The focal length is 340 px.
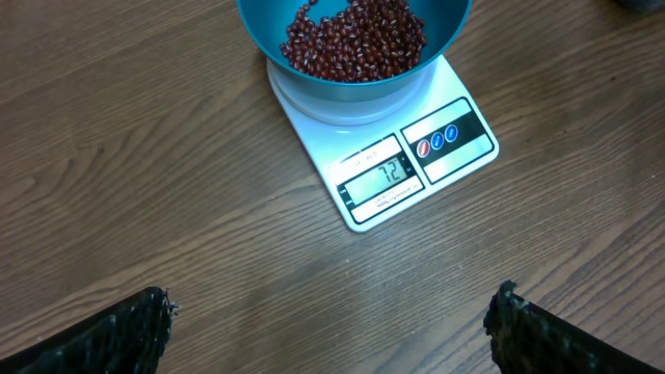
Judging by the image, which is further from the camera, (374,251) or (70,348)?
(374,251)

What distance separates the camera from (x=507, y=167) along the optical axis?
0.309 meters

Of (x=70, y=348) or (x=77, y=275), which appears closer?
(x=70, y=348)

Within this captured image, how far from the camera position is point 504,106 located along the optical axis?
1.054 ft

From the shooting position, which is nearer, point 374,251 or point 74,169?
point 374,251

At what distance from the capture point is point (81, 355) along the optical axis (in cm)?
6.5

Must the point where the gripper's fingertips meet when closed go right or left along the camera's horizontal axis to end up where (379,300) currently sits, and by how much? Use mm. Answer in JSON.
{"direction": "right", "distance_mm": 40}

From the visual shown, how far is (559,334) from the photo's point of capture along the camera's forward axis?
0.070 meters

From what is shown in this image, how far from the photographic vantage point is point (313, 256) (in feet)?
0.974

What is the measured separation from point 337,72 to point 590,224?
26.0 centimetres

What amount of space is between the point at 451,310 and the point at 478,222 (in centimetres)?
7.9

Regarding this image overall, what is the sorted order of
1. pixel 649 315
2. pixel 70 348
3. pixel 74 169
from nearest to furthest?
pixel 70 348 → pixel 649 315 → pixel 74 169

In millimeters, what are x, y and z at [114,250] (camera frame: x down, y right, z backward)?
(57, -199, -302)

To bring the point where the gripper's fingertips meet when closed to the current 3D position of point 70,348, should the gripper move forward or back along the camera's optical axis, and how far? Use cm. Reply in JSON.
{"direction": "back", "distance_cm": 3.3}

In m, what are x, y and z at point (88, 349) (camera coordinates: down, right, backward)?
(0.032, -0.049, -0.066)

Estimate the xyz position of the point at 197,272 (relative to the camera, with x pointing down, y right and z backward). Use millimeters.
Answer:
(75, -120, -296)

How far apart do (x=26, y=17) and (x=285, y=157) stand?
326 millimetres

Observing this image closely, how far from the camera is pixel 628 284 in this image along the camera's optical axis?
28.5cm

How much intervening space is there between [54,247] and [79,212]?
37 mm

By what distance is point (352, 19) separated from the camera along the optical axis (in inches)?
11.56

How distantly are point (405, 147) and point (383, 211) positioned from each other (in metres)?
0.060

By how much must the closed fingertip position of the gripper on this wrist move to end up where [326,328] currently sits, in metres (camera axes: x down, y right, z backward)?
(0.085, -0.006, -0.189)

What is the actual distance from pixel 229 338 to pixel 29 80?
1.087 ft

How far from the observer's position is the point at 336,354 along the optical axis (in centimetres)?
28.0

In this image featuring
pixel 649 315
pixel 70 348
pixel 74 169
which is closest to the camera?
pixel 70 348

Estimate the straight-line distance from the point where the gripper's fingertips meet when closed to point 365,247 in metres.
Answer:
0.205

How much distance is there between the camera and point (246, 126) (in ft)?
1.066
